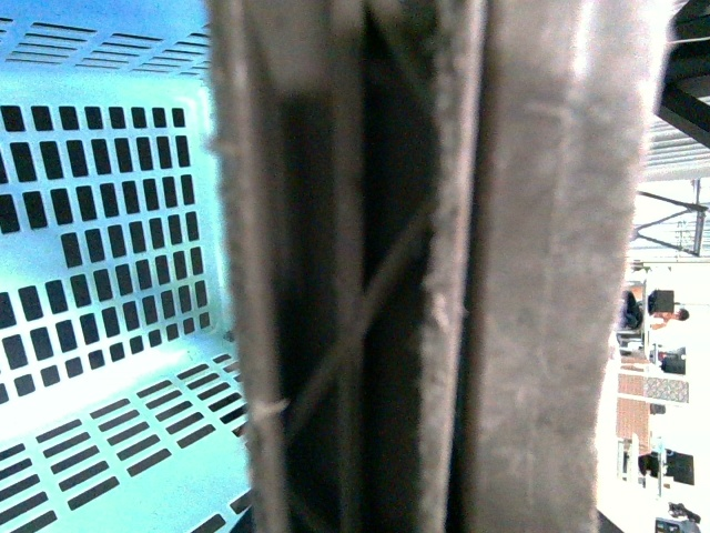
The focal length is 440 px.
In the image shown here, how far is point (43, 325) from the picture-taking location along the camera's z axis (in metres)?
0.272

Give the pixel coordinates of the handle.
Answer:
[366,279]

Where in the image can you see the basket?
(112,368)
